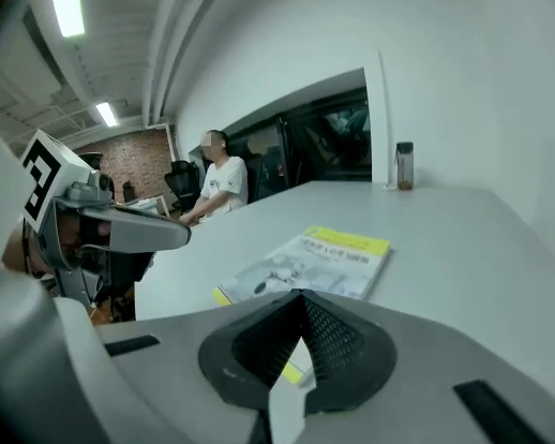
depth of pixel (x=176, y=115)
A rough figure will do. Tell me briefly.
Depth: 298 centimeters.
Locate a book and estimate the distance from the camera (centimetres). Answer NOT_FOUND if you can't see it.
(x=314, y=264), 26 centimeters
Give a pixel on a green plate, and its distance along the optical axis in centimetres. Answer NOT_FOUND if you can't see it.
NOT_FOUND
